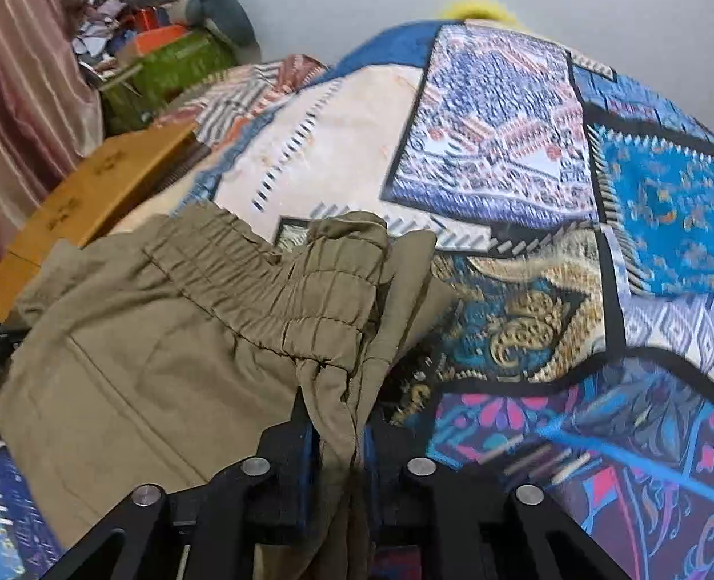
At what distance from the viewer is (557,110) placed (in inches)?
10.89

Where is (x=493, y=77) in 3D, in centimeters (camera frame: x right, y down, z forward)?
(14.7, -22.7, 30.6)

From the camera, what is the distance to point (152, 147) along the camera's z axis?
1.705 feet

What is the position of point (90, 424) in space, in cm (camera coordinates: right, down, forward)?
(-11.4, 5.7, 11.2)

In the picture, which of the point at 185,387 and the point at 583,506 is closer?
the point at 583,506

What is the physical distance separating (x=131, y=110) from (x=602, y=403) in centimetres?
162.2

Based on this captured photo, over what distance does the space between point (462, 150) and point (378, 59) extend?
0.655 feet

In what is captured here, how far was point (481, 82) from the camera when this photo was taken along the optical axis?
0.305 meters

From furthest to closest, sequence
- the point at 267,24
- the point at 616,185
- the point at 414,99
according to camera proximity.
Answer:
the point at 267,24 > the point at 414,99 > the point at 616,185

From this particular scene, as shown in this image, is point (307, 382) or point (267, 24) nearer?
point (307, 382)

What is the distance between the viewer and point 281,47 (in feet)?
3.908

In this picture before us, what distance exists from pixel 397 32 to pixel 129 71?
114.8cm

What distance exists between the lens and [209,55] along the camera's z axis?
1.128 metres

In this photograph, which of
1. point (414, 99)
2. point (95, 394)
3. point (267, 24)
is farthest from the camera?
point (267, 24)

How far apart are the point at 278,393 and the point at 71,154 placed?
5.341ft

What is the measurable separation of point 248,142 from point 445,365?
0.341 metres

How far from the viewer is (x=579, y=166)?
9.69 inches

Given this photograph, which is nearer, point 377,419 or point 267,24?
point 377,419

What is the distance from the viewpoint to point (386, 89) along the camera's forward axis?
1.082 ft

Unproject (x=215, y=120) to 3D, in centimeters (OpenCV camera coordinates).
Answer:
(-28.6, -35.7, 62.9)

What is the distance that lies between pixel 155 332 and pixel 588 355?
172 mm

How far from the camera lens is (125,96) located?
1.042 meters

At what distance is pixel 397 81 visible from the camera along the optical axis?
33.3 centimetres
